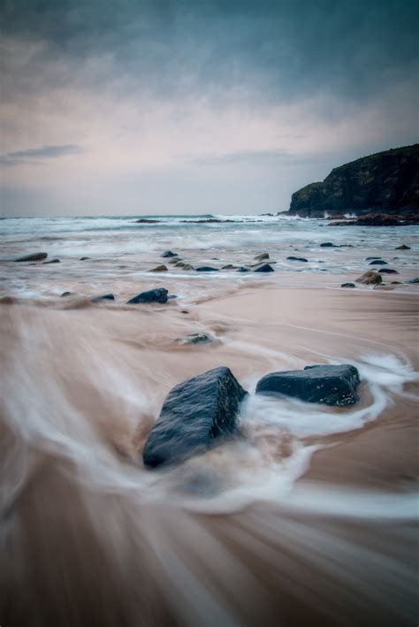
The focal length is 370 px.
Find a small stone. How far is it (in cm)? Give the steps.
Pixel: (150, 296)
Endpoints: (127, 302), (168, 293)
Size in pixels = sqrt((168 - 127)^2 + (302 - 293)^2) = 42 px
Actual size: about 50.2 cm
Distance from the camera = focal length * actual size / size in pixels = 370 * 50.2 / 42 = 442.2 cm
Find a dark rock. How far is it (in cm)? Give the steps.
Pixel: (315, 384)
Endpoints: (257, 384), (358, 384)
Size in pixels = 358 - 257 = 101 px
Actual size: about 61.1 cm
Distance from the camera = focal length * actual size / size in pixels = 370 * 61.1 / 101 = 223.8 cm
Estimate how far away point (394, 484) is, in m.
1.688
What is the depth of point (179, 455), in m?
1.749
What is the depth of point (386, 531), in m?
1.511
